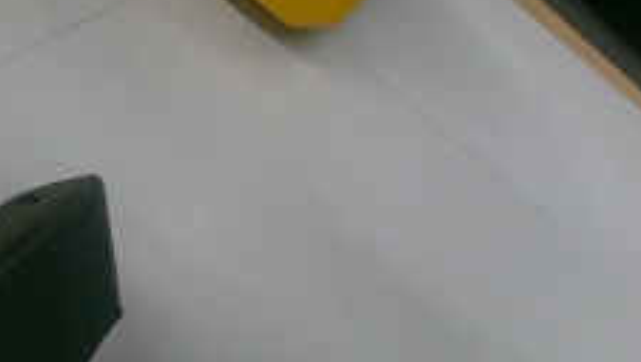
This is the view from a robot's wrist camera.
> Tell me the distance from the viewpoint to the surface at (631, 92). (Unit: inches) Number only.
15
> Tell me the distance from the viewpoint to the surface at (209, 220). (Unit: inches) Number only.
6
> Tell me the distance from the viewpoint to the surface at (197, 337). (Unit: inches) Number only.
5
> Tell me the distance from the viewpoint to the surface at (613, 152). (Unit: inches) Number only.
11
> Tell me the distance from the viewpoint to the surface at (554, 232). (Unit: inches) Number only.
8
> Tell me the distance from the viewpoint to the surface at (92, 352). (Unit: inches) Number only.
3
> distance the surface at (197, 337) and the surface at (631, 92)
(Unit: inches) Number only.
14
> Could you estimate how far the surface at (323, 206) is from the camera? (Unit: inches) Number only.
6
